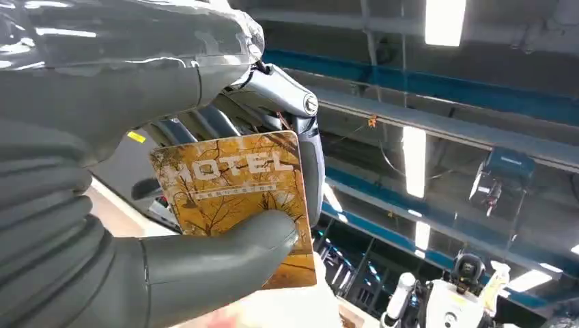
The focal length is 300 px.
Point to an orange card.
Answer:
(228, 188)

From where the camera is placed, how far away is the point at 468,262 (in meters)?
1.64
